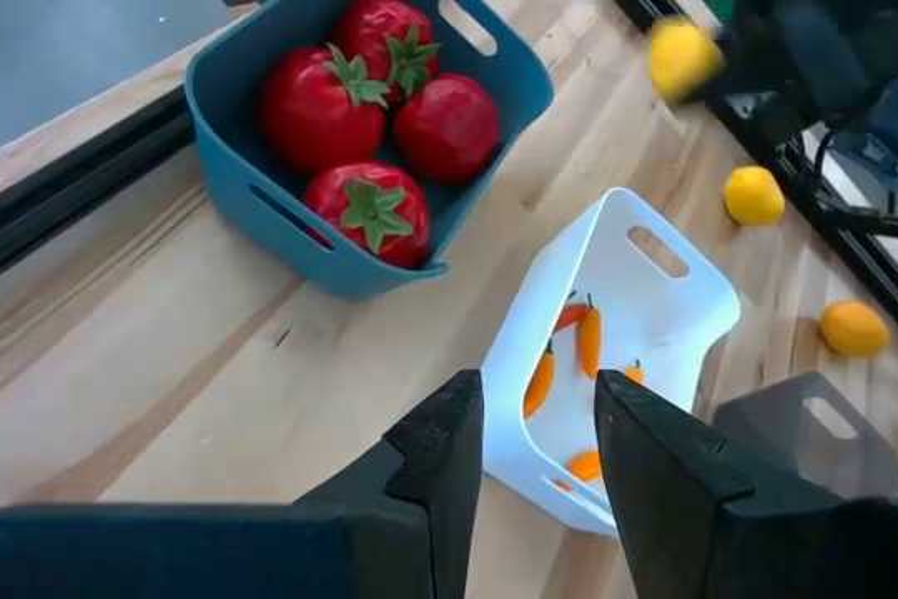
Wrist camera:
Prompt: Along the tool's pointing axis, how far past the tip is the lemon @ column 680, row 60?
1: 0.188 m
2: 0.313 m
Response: 2

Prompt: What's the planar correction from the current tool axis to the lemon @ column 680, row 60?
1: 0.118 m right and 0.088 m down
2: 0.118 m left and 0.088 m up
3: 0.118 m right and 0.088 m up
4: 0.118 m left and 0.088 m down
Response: 3

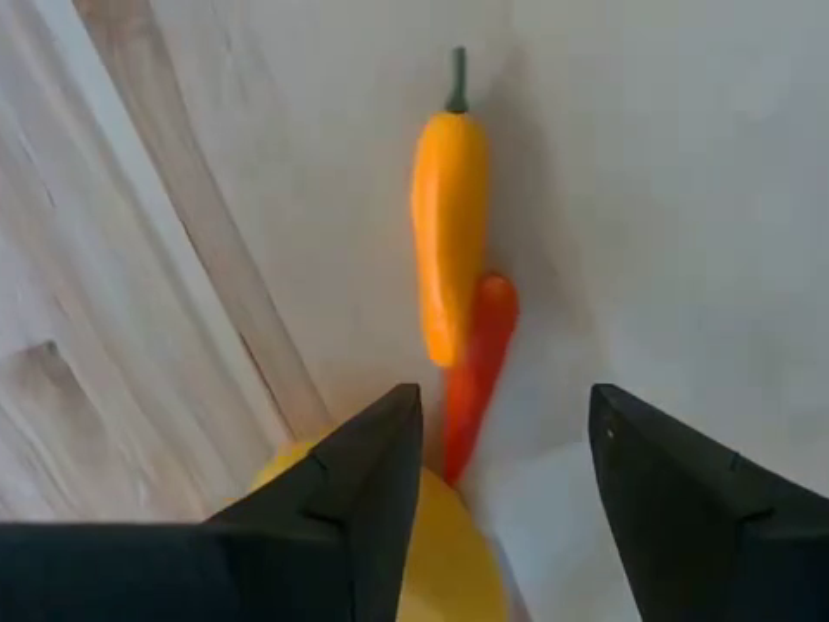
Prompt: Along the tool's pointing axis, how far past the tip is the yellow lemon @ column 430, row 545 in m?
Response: 0.005 m

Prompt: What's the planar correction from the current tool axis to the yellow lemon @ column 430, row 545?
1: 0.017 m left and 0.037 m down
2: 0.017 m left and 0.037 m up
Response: 1

